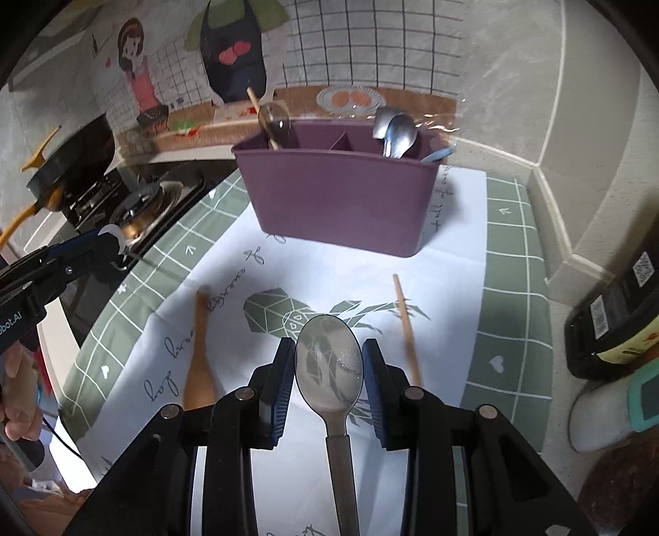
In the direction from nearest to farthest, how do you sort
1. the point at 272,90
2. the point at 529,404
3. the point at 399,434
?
1. the point at 399,434
2. the point at 529,404
3. the point at 272,90

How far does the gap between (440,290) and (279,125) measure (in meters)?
0.237

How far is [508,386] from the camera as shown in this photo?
15.1 cm

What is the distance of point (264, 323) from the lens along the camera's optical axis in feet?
0.714

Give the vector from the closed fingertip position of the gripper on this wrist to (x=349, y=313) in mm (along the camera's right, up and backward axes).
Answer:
(17, 8, -86)

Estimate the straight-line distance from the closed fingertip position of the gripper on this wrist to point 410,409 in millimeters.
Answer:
64

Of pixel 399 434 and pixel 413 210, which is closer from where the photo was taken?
pixel 399 434

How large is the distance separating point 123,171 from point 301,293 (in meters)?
0.847

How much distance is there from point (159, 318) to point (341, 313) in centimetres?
19.0

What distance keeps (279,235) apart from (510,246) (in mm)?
261

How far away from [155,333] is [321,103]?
41.5cm

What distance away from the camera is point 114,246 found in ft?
0.373

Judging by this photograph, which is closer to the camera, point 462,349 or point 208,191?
point 462,349

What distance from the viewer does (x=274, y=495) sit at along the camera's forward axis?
129mm

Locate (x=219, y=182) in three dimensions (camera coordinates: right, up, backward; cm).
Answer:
(-18.2, 16.4, -37.3)

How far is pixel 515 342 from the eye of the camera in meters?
0.168

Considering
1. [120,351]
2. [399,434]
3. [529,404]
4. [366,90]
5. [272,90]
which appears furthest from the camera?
[272,90]

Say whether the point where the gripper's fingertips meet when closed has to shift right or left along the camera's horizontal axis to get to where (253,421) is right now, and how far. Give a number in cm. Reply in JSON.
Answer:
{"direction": "left", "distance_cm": 2.5}

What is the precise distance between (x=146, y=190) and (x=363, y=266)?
408mm

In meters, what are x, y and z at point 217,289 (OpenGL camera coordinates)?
(-0.115, -0.009, -0.245)

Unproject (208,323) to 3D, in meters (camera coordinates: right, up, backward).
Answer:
(-0.114, -0.041, -0.220)

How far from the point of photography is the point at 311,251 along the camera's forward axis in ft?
0.859

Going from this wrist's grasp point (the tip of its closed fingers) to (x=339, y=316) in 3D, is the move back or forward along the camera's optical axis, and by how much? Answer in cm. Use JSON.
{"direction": "forward", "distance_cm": 8.5}

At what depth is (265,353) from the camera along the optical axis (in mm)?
200

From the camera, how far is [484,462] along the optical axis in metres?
0.044

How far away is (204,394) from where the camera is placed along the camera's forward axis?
179 millimetres
